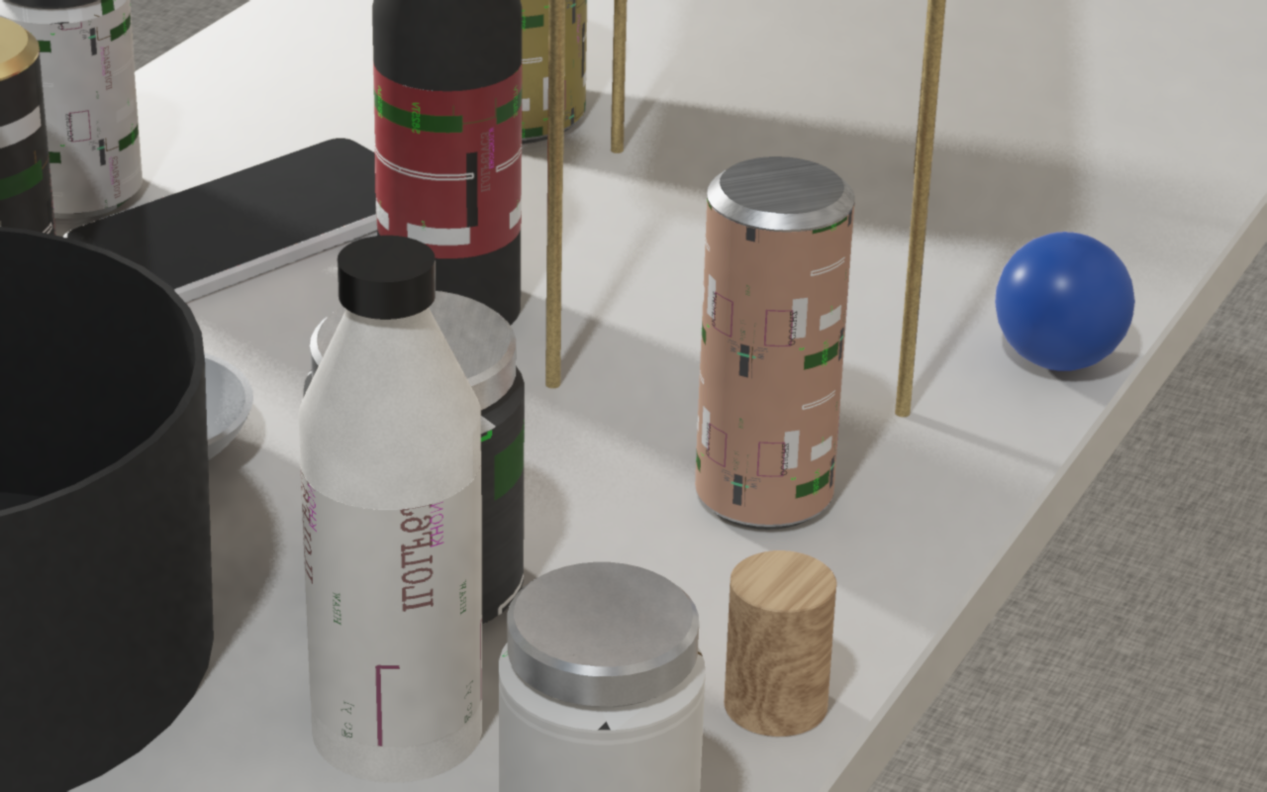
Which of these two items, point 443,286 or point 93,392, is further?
point 443,286

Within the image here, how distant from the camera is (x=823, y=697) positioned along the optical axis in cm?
98.4

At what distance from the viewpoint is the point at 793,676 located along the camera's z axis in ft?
3.180

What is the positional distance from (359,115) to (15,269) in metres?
0.363

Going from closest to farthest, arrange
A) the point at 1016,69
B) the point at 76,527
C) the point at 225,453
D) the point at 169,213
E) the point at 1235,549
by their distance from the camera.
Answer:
the point at 76,527 → the point at 225,453 → the point at 169,213 → the point at 1016,69 → the point at 1235,549

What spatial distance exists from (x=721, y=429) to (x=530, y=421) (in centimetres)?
10.9

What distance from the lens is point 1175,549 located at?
249.2cm

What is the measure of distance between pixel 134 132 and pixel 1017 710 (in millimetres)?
1196

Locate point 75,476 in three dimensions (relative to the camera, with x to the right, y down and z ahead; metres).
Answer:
(-0.208, 0.030, 1.079)

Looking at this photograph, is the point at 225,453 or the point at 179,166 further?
the point at 179,166

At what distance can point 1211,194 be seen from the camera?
133.3 cm

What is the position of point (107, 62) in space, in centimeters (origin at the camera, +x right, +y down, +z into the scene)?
(-22.7, -14.4, 125.1)

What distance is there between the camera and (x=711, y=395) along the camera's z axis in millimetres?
1068

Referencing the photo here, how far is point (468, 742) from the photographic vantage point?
3.170 feet

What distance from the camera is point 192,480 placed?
955 millimetres

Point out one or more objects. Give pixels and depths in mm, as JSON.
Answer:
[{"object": "jar", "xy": [601, 684], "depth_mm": 853}, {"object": "bottle", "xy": [392, 527], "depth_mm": 904}]

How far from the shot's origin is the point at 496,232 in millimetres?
1183

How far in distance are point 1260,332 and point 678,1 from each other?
4.737 ft
